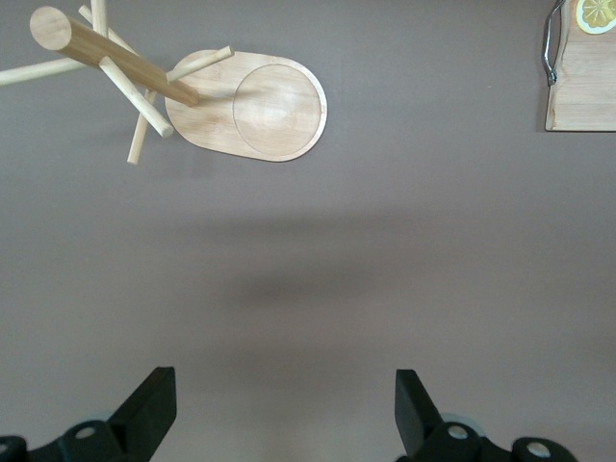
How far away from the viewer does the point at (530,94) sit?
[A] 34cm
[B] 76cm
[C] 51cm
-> C
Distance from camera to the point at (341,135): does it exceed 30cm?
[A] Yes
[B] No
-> A
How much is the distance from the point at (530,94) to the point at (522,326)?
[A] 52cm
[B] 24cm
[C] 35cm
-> C
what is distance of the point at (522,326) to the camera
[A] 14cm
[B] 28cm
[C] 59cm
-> C
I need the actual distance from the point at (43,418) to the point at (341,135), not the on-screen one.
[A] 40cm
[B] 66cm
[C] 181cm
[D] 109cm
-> B
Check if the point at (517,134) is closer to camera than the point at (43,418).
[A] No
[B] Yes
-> B
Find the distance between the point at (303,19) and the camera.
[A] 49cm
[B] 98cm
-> A
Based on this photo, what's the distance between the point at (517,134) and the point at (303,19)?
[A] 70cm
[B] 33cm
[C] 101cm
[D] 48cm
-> B
